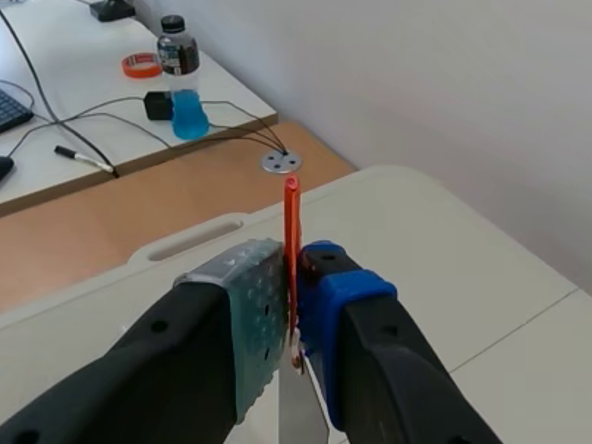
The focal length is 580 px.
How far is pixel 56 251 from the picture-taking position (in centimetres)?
91.7

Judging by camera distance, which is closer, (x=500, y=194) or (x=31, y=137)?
(x=500, y=194)

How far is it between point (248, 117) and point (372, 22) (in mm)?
382

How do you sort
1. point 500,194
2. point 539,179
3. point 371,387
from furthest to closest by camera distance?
1. point 500,194
2. point 539,179
3. point 371,387

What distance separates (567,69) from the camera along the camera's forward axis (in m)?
0.619

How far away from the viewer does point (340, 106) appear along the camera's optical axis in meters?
1.030

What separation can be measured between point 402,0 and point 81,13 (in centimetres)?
111.5

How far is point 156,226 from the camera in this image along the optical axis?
0.953 m

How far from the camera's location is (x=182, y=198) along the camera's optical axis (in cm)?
100.6

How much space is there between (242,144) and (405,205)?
1.850ft

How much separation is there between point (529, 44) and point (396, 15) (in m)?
0.233

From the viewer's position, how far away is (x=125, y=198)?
101.4 centimetres

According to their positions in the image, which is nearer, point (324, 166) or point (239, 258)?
point (239, 258)

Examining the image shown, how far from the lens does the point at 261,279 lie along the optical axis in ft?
0.387

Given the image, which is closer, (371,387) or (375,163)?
(371,387)

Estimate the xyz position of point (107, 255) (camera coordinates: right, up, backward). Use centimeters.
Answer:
(-28.7, -5.3, -90.4)

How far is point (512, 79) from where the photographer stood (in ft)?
2.267

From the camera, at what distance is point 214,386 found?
99 mm

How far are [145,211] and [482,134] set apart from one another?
1.828 ft

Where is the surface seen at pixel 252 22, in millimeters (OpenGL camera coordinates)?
(-85, 401, -1187)

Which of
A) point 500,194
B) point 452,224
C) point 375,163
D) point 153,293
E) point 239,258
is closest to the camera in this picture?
point 239,258

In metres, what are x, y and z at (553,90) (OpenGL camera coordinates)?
(0.297, 0.153, -0.645)

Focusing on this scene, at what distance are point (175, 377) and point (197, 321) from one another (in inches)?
0.41
